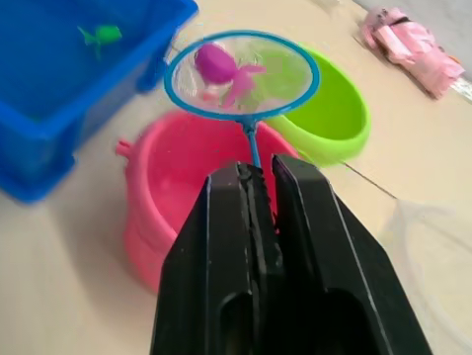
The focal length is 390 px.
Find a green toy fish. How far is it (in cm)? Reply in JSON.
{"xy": [107, 34], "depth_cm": 37.8}
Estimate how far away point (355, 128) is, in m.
0.373
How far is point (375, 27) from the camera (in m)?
0.648
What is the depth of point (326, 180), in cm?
7.4
